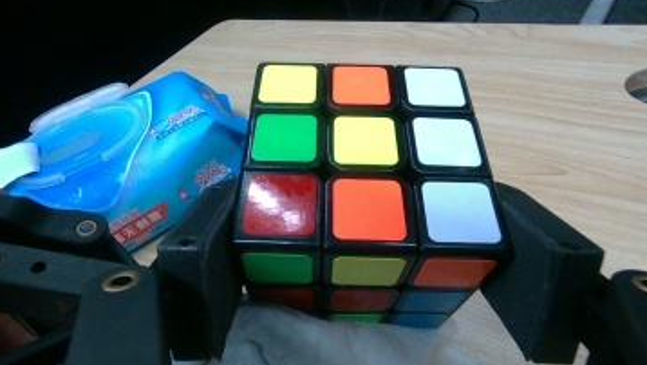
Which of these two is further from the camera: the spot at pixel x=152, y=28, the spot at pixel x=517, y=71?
the spot at pixel x=152, y=28
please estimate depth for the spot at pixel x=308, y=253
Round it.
0.07 m
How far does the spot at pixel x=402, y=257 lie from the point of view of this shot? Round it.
0.07 m
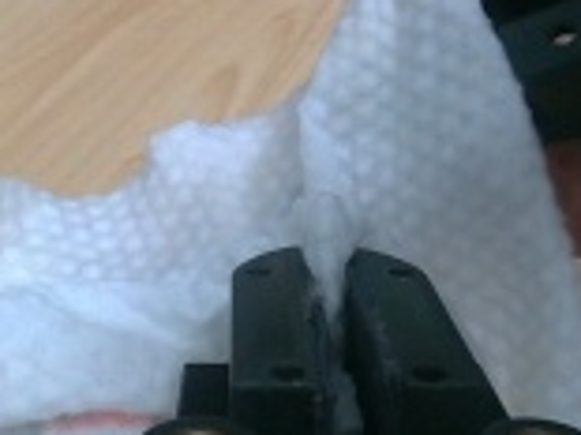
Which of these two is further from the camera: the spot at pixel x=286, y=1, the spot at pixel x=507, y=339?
the spot at pixel x=286, y=1
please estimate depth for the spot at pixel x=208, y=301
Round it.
0.12 m
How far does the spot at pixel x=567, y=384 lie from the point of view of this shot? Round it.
0.10 m
